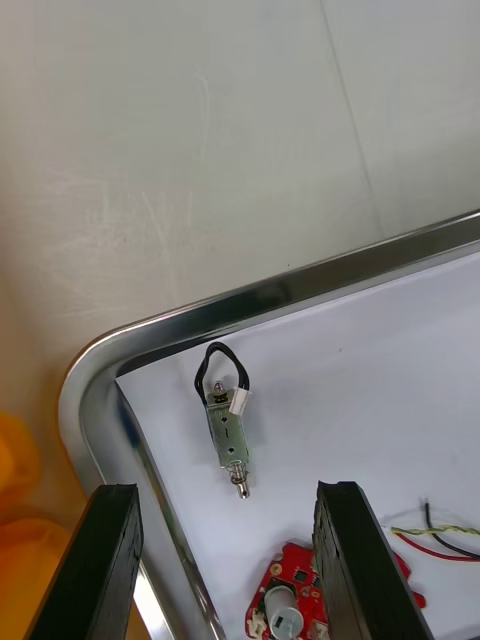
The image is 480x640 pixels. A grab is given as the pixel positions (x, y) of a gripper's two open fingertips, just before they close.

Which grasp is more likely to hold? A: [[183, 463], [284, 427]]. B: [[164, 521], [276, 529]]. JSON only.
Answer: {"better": "A", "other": "misses"}

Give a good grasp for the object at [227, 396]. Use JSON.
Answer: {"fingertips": [[190, 445], [269, 440]]}

